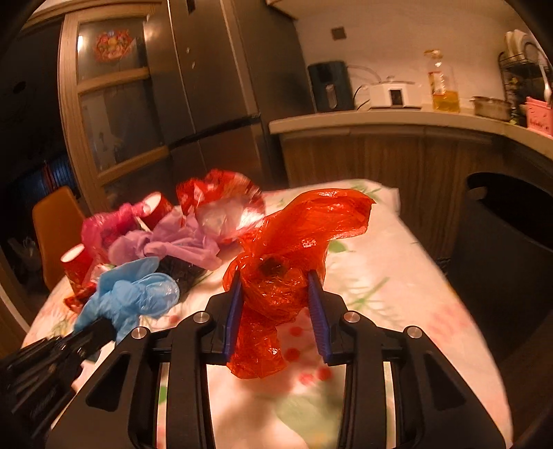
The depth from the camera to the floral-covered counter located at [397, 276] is 0.20 m.
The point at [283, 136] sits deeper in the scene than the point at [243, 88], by 0.17 m.
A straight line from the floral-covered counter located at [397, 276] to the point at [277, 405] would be 0.17 m long.
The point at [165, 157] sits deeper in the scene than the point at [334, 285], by 1.02 m.
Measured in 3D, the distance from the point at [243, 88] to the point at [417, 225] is 0.90 m.
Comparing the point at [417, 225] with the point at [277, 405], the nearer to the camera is the point at [277, 405].
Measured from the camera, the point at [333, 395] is 0.11 m away.
